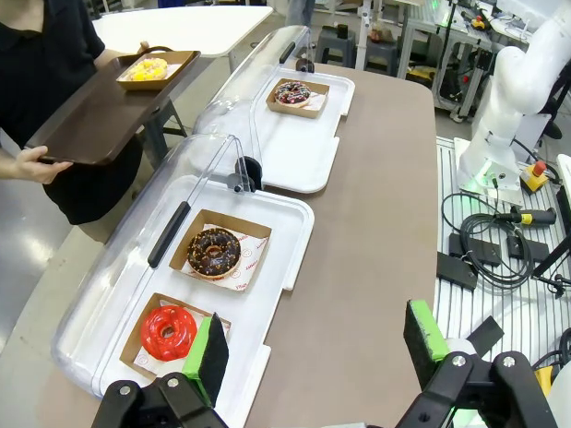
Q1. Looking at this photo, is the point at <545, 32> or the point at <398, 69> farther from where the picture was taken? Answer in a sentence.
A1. I'd go with the point at <398, 69>.

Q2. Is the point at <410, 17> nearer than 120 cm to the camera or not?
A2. no

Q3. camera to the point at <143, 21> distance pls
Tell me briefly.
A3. Estimated at 140 cm.

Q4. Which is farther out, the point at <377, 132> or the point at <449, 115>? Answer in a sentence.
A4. The point at <449, 115> lies farther out.

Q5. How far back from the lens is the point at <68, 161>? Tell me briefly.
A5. Looks like 48 cm.

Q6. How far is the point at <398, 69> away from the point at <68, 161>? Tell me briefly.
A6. Around 229 cm.

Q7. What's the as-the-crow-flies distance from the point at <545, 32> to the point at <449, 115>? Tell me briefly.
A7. Around 197 cm, point to point.

